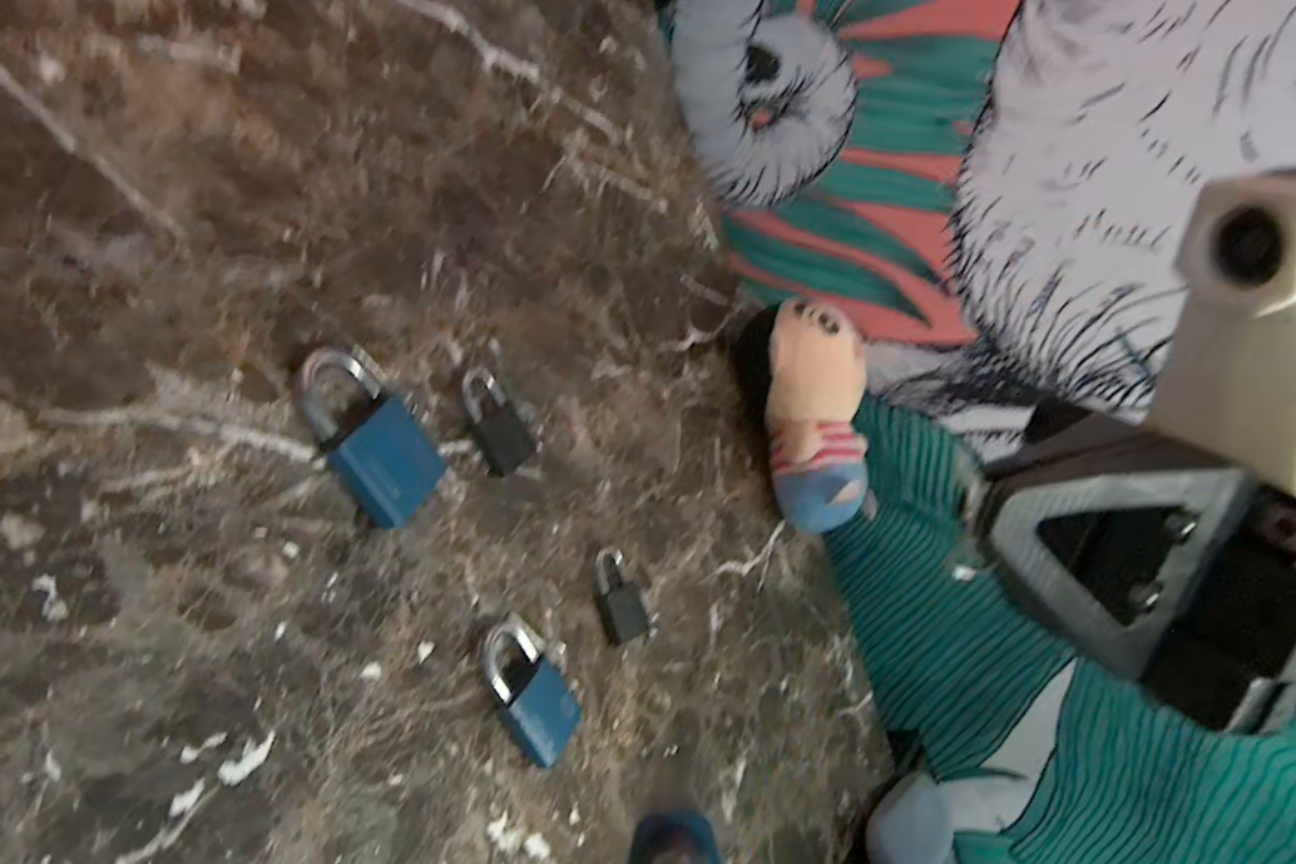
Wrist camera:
The black padlock at pixel (506, 440) needs to end up where the small blue padlock at pixel (389, 462) is; how far left/right, up/down and forward/back should it go by the camera's axes? I need it in m.
Answer:
0.035 m to the left, 0.012 m down, 0.072 m back
Is the small blue padlock at pixel (389, 462) over 0.027 m wide? Answer yes or no.
Answer:
yes
